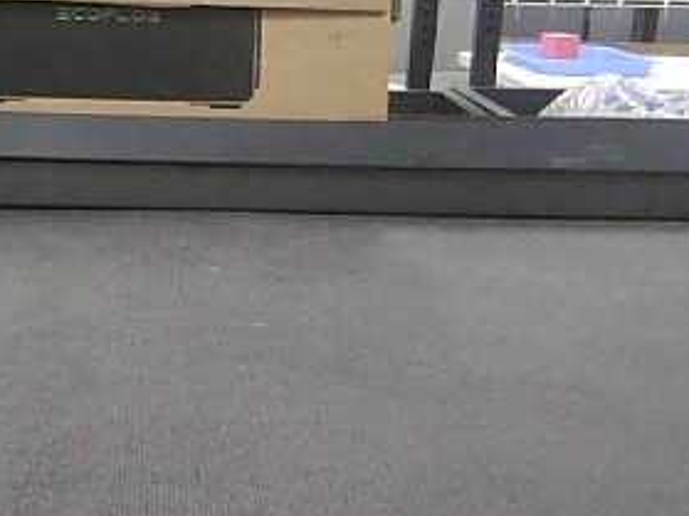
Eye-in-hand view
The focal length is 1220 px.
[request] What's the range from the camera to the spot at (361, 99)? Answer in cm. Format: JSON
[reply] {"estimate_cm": 99.2}
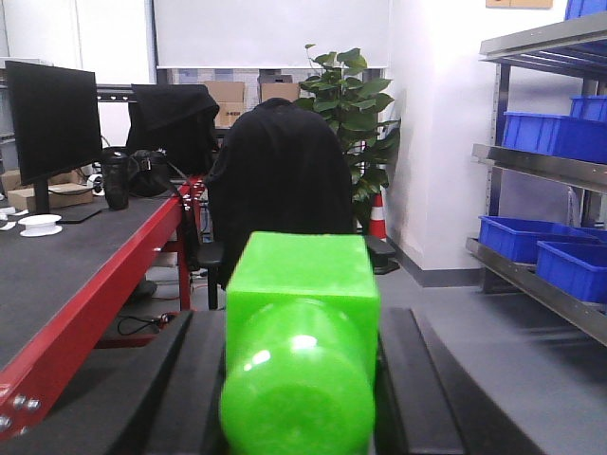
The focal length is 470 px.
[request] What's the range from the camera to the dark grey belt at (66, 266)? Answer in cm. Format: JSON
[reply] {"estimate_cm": 108.2}
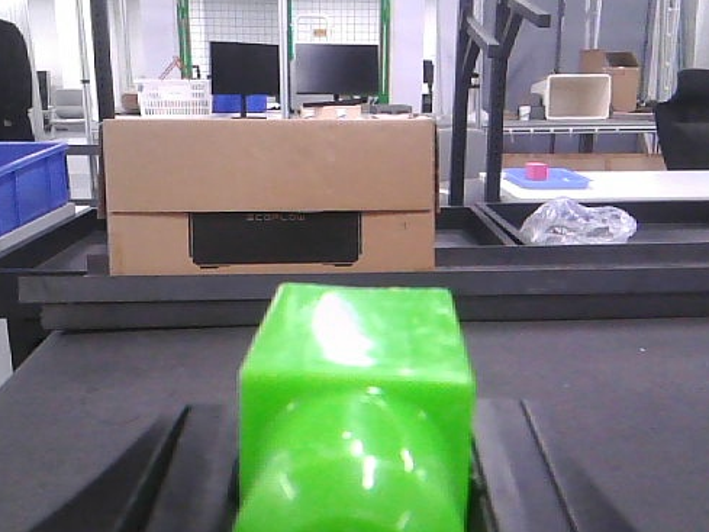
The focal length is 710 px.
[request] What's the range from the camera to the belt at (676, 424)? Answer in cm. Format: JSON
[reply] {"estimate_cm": 74.7}
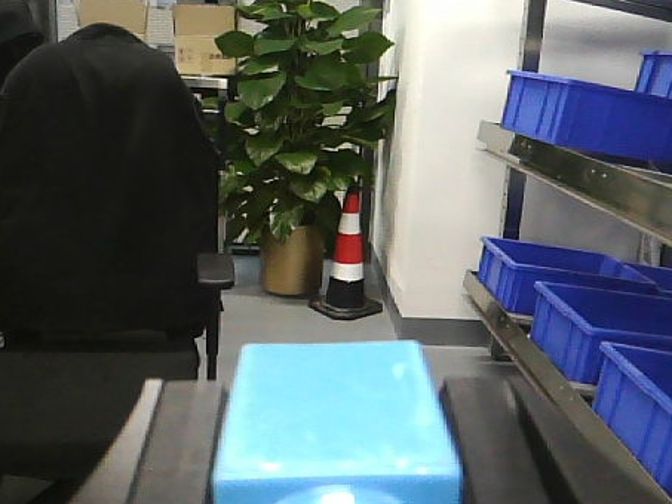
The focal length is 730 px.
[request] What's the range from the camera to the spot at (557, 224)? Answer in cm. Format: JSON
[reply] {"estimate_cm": 259.7}
